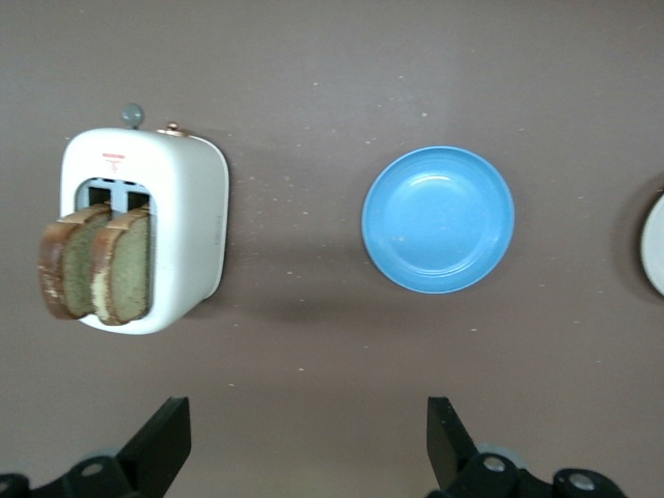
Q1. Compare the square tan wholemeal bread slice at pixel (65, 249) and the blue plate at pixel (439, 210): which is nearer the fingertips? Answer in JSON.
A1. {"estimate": "square tan wholemeal bread slice"}

